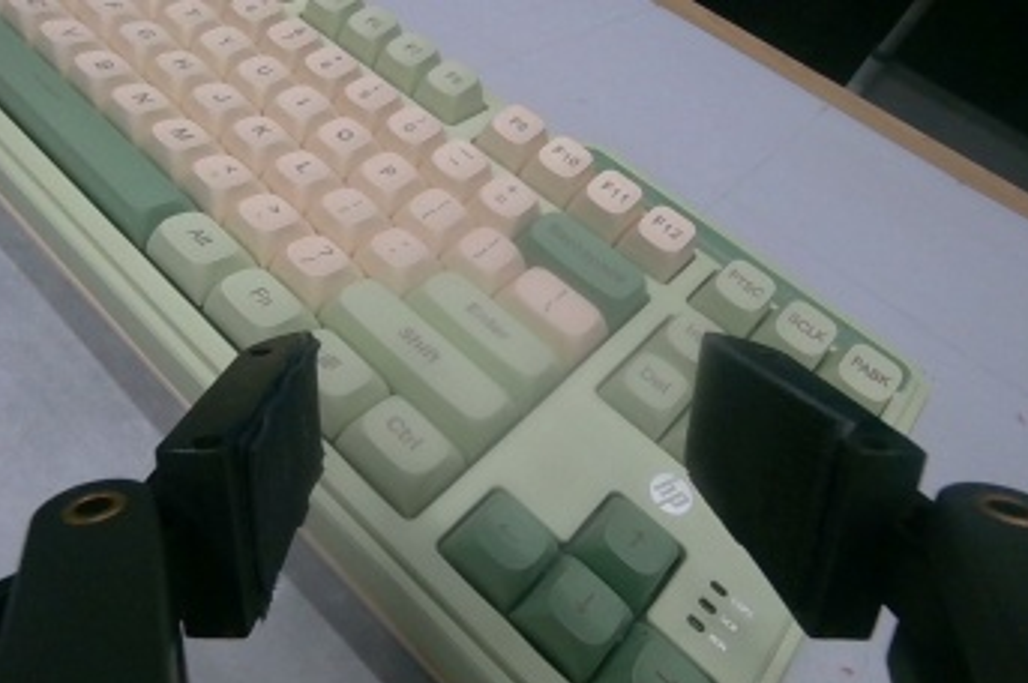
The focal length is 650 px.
Hey, which is nearer the camera, the darker green space bar at pixel <109, 169> or the Ctrl key at pixel <397, 447>?
A: the Ctrl key
B: the darker green space bar
A
Tell me the width of the Ctrl key at pixel <397, 447> in the real world.
0.022 m
How far away from the viewer does the keyboard at pixel <271, 172> sit?
A: 0.178 m
B: 0.259 m
A
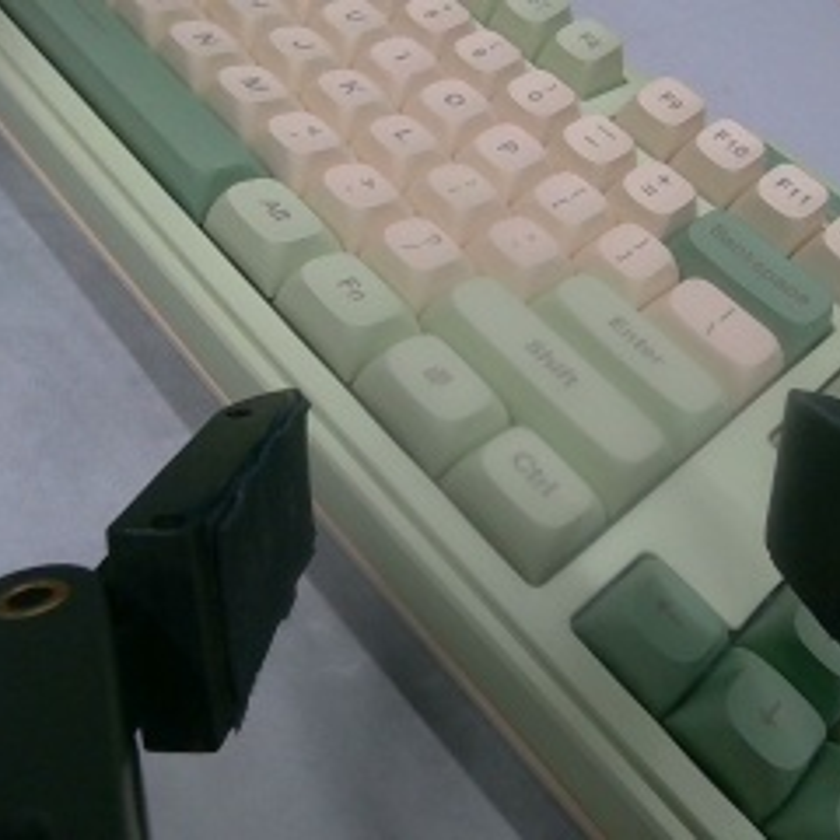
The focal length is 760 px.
Hey, which is nearer the camera, the Ctrl key at pixel <523, 495> or the darker green space bar at pixel <152, 110>?
A: the Ctrl key
B: the darker green space bar
A
How far away from the viewer does the keyboard at pixel <439, 222> sit?
A: 0.250 m
B: 0.644 m
C: 0.155 m
D: 0.401 m
C
